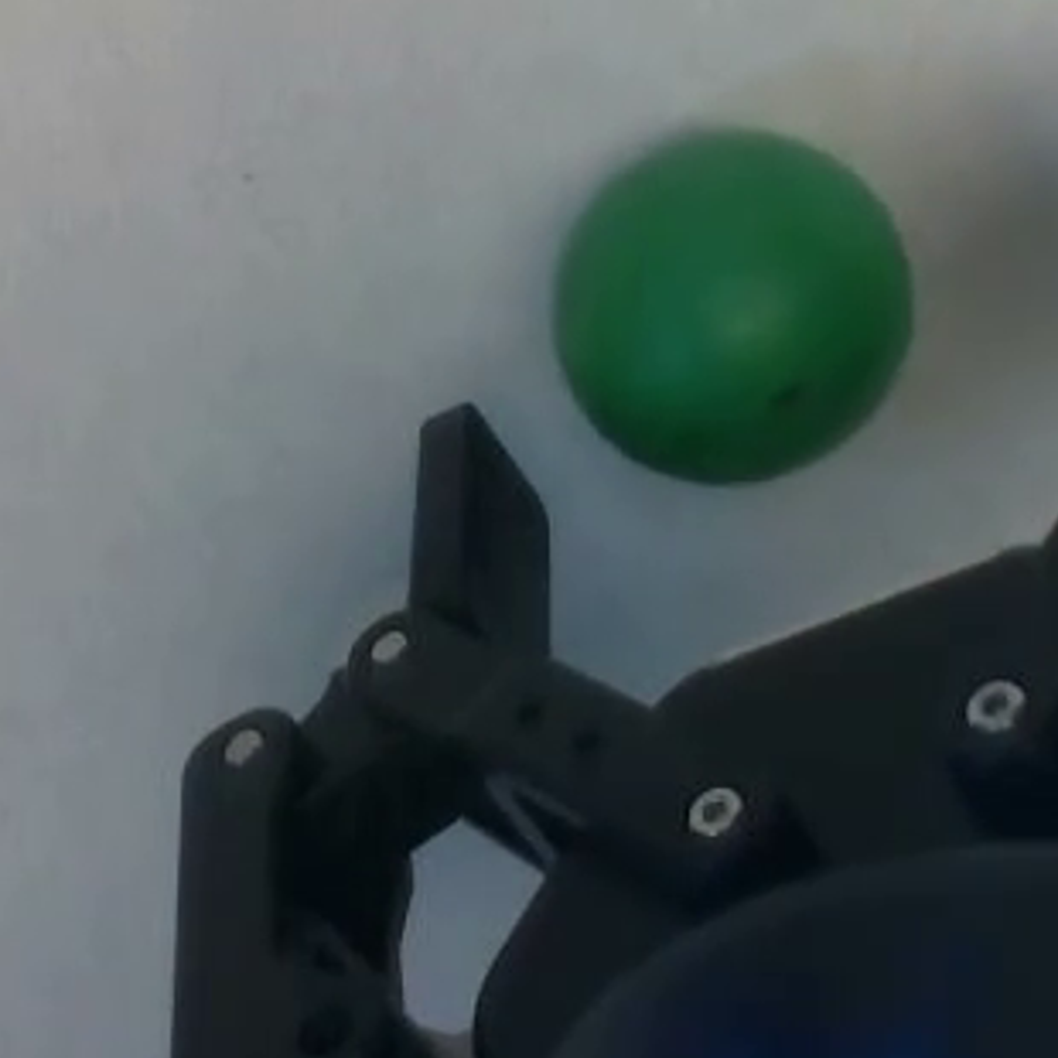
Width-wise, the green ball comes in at 4.3 cm.
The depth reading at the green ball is 23.7 cm.
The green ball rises 4.1 cm from the tabletop.
